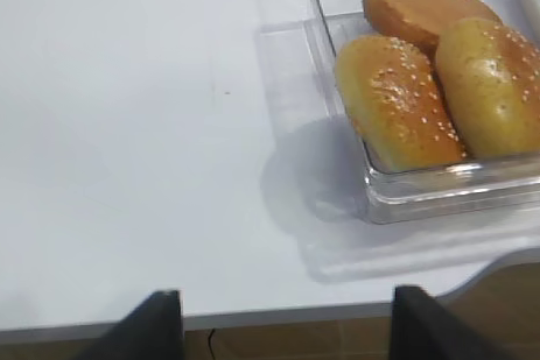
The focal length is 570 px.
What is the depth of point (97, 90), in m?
0.380
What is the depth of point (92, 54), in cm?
39.9
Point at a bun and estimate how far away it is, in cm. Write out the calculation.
Location: (388, 90)
Endpoints: (351, 121), (437, 88)
Size in pixels = √((437 − 351)² + (121 − 88)²) = 92 px
Actual size ≈ 4.9 cm
Distance = focal length × actual size ÷ size in pixels = 570 × 4.9 ÷ 92 = 30.4 cm
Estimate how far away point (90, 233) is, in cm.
31.9
